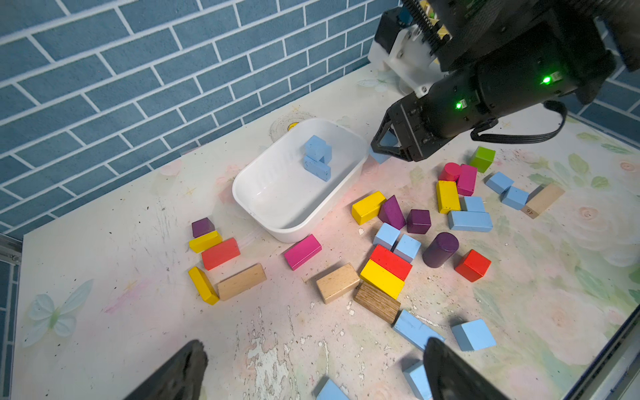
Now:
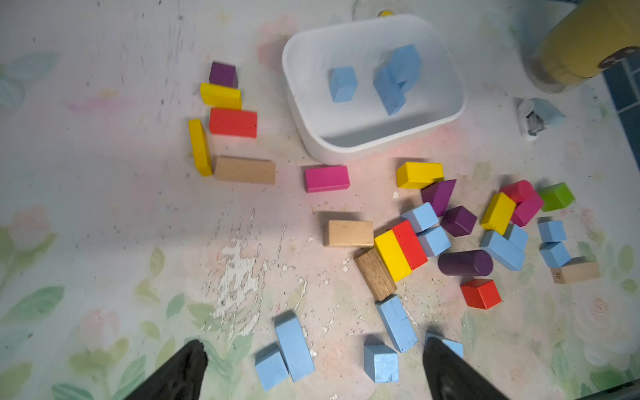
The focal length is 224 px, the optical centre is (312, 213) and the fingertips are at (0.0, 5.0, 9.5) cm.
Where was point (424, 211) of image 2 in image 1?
[384, 231]
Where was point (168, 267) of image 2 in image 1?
[210, 395]
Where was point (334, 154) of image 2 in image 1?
[298, 231]
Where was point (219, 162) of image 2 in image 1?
[220, 287]
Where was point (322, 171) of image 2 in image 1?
[297, 247]
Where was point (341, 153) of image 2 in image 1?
[302, 228]
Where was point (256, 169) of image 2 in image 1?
[248, 276]
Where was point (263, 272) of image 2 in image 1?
[287, 355]
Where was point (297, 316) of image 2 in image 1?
[331, 379]
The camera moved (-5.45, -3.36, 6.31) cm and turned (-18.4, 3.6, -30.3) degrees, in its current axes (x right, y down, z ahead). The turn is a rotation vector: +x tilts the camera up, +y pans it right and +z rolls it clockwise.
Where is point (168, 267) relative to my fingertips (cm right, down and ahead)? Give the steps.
In image 1: (210, 395)
Lens distortion: small, but non-square pixels can throw off triangulation
Depth by eye ≈ 25.9 cm
Right of the camera ≈ -16.7 cm
Down from the camera ≈ 5.8 cm
From the fingertips = (right, down, depth) - fingertips = (-16.7, 5.8, 25.9) - (0.0, 5.0, 9.5) = (-16.7, 0.8, 16.4) cm
Between the fingers? no
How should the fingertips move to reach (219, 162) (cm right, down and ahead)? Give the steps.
In image 1: (220, 287)
Lens distortion: small, but non-square pixels can throw off triangulation
Depth by eye ≈ 28.5 cm
Right of the camera ≈ -11.9 cm
Down from the camera ≈ -6.1 cm
From the fingertips = (right, down, depth) - fingertips = (-11.9, -6.1, 28.5) - (0.0, 5.0, 9.5) = (-11.9, -11.1, 19.0) cm
Between the fingers? no
